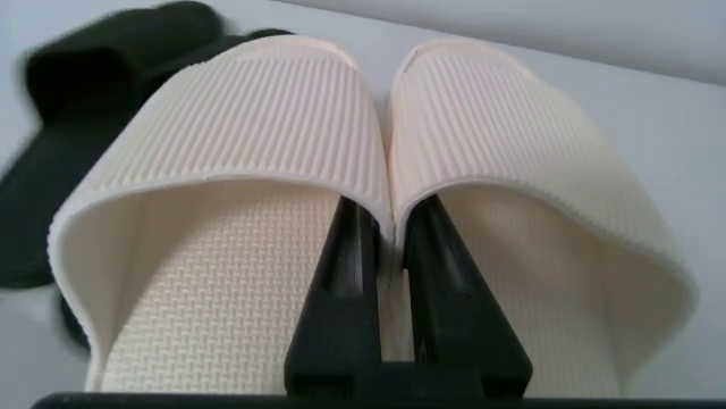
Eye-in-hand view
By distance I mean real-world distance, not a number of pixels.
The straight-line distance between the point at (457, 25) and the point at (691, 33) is 17.5 cm.
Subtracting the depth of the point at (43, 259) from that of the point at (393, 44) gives 11.9 cm.
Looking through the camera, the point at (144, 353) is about 11.3 cm away.
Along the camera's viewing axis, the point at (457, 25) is 32.8 cm out.
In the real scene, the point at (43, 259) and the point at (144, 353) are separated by 14.5 cm, point to point.
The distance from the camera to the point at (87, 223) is 10.8 cm.
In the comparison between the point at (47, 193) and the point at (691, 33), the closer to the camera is the point at (47, 193).
